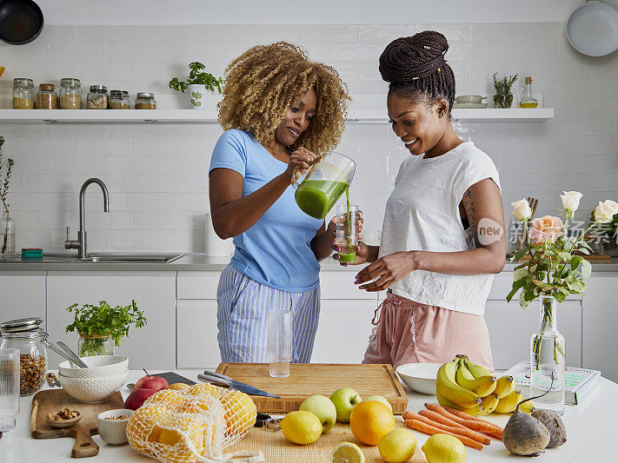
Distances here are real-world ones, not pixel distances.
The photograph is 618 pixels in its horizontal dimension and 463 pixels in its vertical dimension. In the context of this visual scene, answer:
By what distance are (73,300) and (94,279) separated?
16 cm

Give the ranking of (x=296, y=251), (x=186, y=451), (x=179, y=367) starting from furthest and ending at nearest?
(x=179, y=367) → (x=296, y=251) → (x=186, y=451)

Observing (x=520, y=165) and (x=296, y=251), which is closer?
(x=296, y=251)

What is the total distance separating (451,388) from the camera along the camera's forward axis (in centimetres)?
129

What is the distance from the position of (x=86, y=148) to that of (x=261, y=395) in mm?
3090

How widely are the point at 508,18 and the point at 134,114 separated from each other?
94.3 inches

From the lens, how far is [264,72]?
2.03 m

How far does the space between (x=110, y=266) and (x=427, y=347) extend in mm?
2153

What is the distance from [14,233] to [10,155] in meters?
0.50

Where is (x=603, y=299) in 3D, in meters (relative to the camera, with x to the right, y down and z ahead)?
(1.59, 0.36, 3.32)

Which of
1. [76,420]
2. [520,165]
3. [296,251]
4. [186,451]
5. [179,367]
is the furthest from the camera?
[520,165]

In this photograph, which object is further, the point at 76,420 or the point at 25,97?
the point at 25,97

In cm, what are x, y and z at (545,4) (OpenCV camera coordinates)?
(149, -143, 390)

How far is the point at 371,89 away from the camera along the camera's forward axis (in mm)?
3971

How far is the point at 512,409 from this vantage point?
132cm

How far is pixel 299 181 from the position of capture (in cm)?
172

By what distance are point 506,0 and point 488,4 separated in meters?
0.11

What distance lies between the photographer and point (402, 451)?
106cm

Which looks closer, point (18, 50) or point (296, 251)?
point (296, 251)

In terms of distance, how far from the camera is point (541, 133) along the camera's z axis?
3947mm

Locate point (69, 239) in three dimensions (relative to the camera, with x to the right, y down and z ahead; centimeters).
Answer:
(-153, 5, 400)

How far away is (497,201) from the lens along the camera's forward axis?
1654mm

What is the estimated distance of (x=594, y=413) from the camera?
135cm
